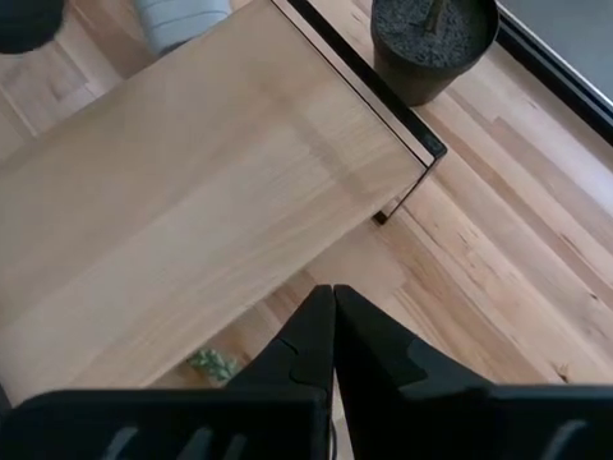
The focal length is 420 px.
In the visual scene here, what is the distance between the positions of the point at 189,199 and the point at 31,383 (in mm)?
152

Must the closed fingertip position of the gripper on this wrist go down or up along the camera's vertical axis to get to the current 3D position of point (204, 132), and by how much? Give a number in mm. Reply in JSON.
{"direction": "up", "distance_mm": 89}

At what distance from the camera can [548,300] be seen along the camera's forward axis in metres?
0.433

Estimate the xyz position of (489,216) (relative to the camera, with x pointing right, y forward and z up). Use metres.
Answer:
(0.198, 0.450, 0.014)

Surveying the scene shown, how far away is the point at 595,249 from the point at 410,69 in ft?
0.919

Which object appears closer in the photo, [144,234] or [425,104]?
[144,234]

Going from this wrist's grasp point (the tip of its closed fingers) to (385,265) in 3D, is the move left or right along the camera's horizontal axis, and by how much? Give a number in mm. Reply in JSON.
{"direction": "right", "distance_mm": 73}

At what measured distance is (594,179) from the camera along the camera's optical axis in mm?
467

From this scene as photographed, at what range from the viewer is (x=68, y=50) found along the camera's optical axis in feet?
1.587

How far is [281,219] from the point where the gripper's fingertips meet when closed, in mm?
180

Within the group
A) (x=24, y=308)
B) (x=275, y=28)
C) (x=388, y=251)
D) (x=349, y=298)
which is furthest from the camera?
(x=388, y=251)

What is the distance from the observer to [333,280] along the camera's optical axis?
1.394 feet

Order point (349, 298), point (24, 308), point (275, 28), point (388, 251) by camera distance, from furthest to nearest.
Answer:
point (388, 251)
point (275, 28)
point (24, 308)
point (349, 298)

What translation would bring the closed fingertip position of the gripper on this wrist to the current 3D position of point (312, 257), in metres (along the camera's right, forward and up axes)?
(-0.004, 0.171, 0.000)

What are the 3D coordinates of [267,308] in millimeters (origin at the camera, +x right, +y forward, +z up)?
(-39, 415, -79)

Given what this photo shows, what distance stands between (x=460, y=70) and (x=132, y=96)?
0.960 ft

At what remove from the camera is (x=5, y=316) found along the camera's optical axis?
264 millimetres

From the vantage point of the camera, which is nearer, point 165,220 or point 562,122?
point 165,220

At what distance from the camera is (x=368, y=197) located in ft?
0.961

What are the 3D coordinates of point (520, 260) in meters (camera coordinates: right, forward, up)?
(0.226, 0.441, -0.032)

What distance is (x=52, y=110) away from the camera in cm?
46.2

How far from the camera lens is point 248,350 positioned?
40.3 centimetres

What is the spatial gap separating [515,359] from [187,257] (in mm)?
341

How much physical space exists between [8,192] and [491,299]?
0.438 metres

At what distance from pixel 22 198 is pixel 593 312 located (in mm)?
531

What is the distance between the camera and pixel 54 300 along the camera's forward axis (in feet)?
0.874

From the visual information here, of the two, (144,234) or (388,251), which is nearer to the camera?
(144,234)
